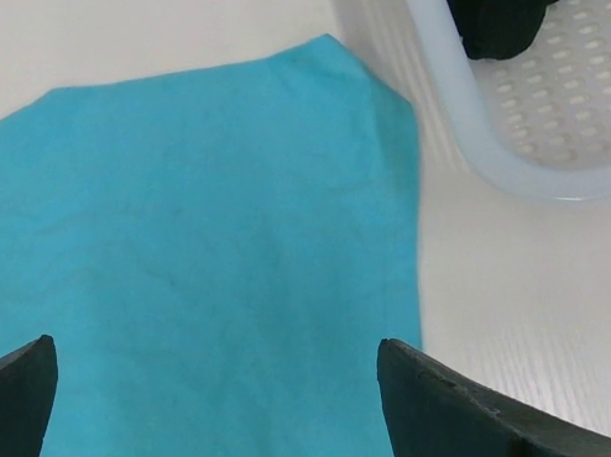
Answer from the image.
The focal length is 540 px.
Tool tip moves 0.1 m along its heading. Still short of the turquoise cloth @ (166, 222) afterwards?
yes

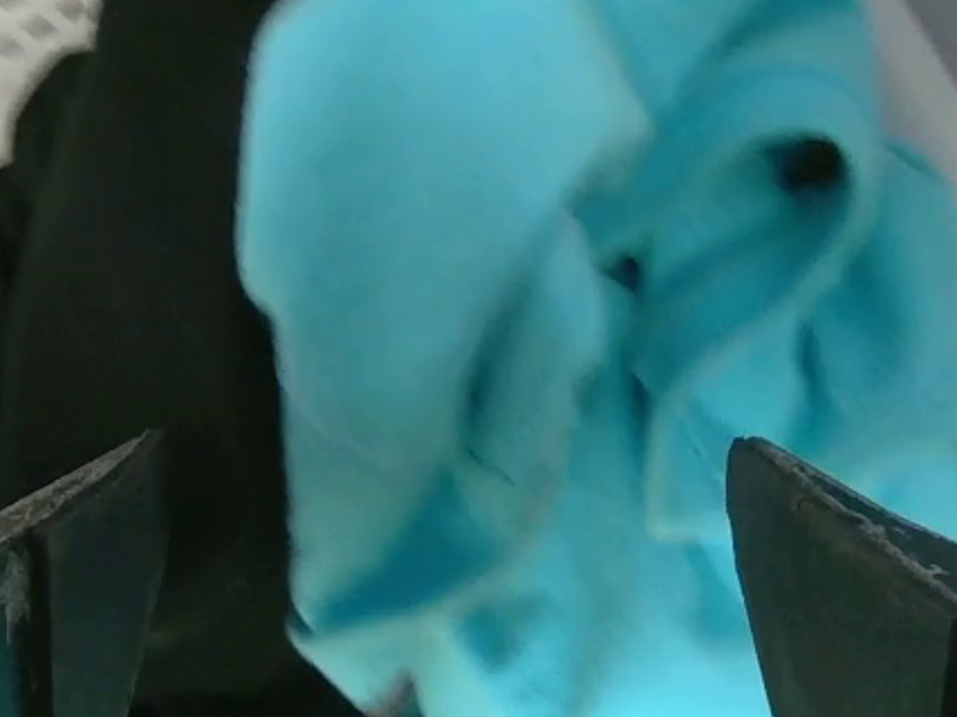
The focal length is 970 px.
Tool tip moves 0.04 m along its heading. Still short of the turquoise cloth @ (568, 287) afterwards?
no

